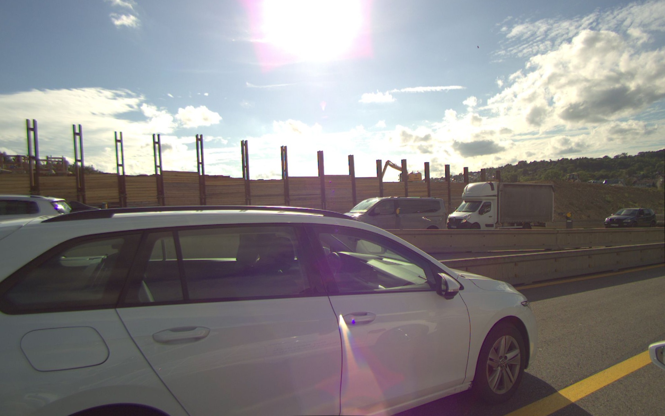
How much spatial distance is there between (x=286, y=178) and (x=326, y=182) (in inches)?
141

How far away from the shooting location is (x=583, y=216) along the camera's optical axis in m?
36.8

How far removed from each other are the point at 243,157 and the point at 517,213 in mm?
18784

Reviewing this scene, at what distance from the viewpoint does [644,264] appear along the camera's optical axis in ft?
32.2

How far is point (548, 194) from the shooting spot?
909 inches

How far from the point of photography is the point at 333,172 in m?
28.2

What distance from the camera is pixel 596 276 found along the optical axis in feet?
26.1

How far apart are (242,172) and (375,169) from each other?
12380 millimetres

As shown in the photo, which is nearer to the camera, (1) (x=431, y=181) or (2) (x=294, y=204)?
(2) (x=294, y=204)

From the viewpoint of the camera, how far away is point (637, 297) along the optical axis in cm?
601

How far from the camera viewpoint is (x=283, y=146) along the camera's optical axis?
25.7 m

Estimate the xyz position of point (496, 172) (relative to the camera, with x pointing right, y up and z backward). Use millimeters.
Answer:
(19381, 4371, -40996)

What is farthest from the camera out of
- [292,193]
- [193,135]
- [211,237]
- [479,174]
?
[479,174]

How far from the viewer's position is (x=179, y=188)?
21.9 meters

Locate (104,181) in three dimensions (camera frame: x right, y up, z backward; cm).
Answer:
(-1332, 162, -1974)

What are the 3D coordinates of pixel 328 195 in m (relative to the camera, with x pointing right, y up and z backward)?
(-0.55, 1.18, -27.93)

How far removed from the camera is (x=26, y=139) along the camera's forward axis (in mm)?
17916

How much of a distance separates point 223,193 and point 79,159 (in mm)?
8096

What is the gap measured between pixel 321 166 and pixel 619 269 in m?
21.1

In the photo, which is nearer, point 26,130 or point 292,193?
point 26,130

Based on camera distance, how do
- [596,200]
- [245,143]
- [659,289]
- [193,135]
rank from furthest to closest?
[596,200] → [245,143] → [193,135] → [659,289]

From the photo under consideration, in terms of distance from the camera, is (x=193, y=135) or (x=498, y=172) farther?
(x=498, y=172)

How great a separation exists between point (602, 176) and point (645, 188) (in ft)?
22.1
